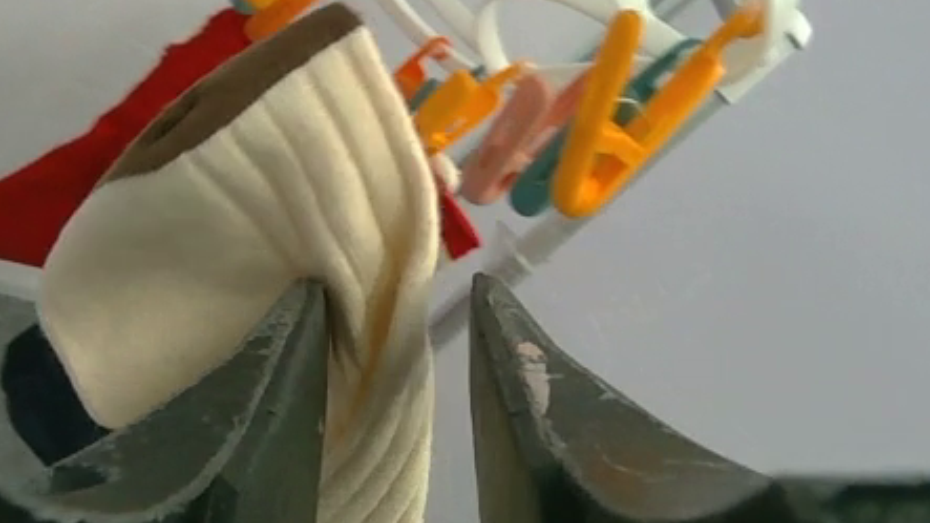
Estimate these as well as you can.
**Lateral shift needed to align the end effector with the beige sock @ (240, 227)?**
left: 1.0 inches

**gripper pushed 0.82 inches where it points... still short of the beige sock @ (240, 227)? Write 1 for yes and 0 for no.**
0

